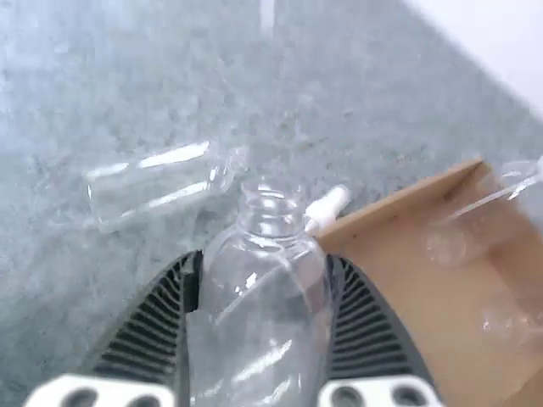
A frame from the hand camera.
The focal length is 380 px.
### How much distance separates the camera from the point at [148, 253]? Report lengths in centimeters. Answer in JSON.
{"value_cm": 25.6}

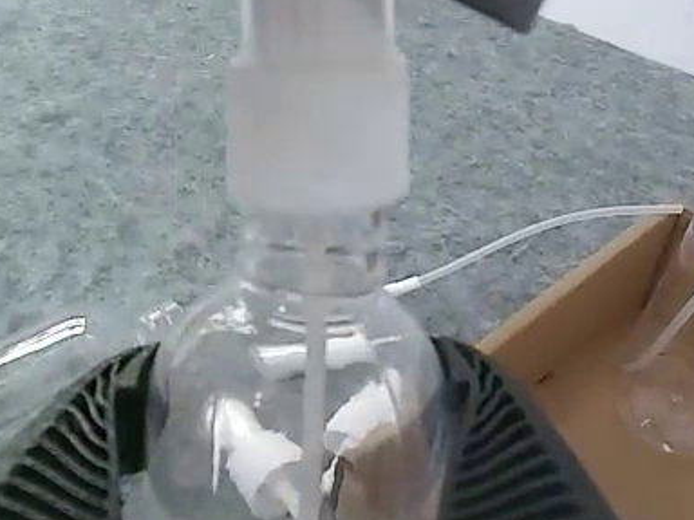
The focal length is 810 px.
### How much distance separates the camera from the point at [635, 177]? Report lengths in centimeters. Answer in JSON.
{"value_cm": 36.2}

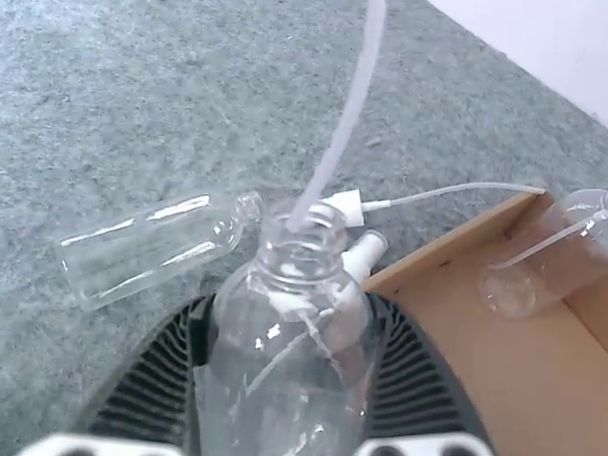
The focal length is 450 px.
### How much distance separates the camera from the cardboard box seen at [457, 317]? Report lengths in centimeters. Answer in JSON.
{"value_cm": 28.3}

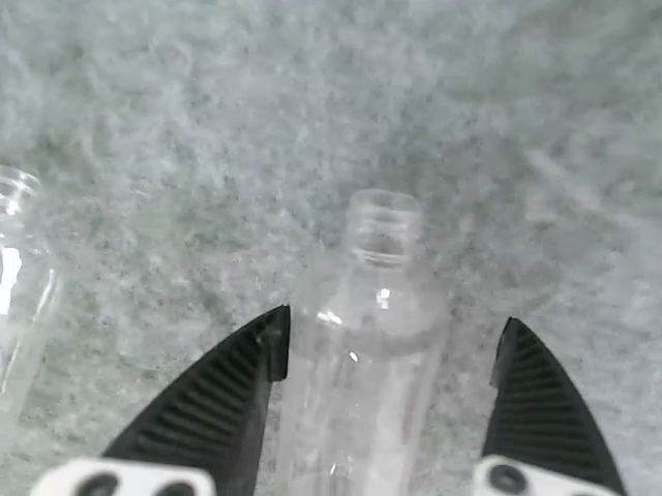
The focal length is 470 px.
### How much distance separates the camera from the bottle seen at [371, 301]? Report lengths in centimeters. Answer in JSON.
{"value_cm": 14.1}

